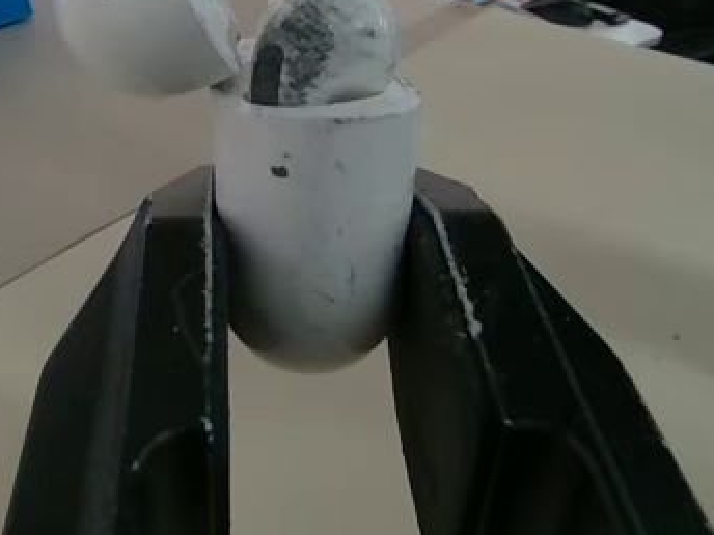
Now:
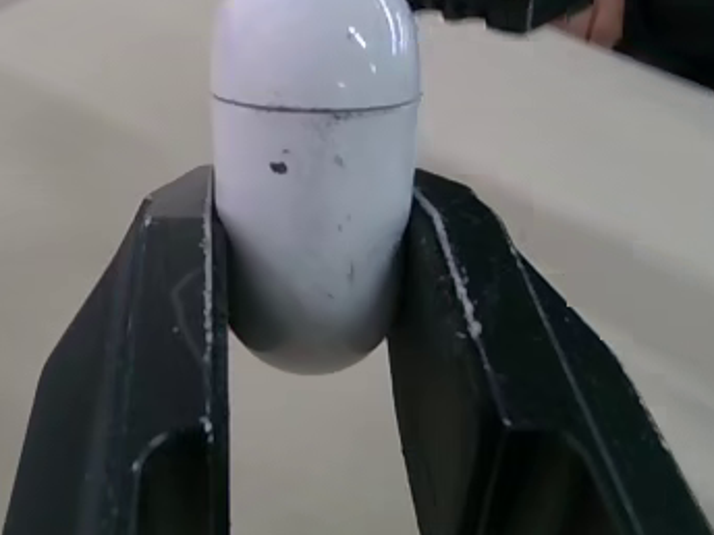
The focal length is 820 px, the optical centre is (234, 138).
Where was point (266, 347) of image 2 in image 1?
on the gripper
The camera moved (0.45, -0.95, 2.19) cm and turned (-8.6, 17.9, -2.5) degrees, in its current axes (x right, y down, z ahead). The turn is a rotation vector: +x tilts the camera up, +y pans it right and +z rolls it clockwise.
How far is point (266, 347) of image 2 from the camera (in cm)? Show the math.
Match in image 1: it moves with the camera, so can't triangulate
Estimated depth ≈ 8.1 cm
